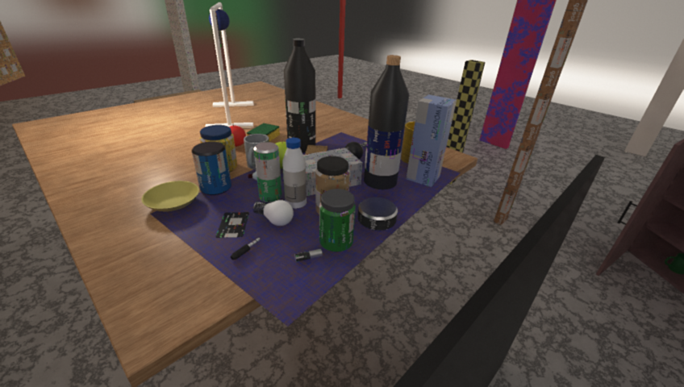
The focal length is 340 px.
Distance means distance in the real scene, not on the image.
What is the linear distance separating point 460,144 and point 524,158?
52.6 cm

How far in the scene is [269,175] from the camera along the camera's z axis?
0.739 metres

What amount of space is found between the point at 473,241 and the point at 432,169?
1198 mm

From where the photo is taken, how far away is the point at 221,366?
48.18 inches

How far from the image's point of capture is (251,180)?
34.22 inches

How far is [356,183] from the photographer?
33.90 inches

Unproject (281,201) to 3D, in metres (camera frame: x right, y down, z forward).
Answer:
(-0.124, 0.018, 0.693)

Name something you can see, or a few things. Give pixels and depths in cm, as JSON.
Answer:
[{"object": "bottle", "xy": [294, 174], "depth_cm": 72.2}, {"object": "can", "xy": [268, 172], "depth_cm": 73.5}, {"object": "plug", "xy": [243, 250], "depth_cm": 62.6}]

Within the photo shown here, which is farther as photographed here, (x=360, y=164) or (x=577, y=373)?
(x=577, y=373)

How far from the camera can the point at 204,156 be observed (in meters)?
0.745

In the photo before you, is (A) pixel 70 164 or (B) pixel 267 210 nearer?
(B) pixel 267 210

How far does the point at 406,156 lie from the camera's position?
974mm

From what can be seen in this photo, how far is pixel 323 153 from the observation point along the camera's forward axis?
0.871 metres

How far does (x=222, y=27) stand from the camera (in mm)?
1143

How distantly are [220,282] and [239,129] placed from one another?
1.866 ft

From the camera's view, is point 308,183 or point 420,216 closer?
point 308,183

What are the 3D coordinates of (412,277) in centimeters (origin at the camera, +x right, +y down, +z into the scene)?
(34.3, 41.0, 163.0)

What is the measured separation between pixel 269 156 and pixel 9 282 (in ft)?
5.391
